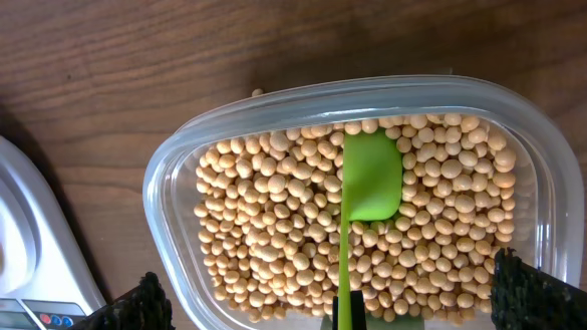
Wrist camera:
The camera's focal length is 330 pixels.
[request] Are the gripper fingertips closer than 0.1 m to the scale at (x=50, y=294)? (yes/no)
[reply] No.
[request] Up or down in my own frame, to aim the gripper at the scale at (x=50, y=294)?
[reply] Down.
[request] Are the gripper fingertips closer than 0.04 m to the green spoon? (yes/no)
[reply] No.
